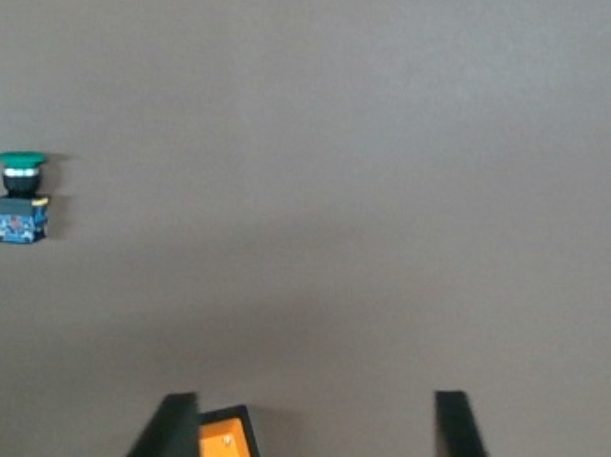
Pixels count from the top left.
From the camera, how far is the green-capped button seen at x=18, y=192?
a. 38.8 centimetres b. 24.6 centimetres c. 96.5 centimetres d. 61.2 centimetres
d. 61.2 centimetres

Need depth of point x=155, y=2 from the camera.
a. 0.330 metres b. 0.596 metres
b. 0.596 metres

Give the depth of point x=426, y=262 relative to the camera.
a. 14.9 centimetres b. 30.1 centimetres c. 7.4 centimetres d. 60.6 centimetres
d. 60.6 centimetres

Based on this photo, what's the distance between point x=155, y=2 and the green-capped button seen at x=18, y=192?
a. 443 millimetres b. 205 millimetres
b. 205 millimetres

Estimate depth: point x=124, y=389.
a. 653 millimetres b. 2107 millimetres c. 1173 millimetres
a. 653 millimetres

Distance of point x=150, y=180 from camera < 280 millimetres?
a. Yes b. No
b. No

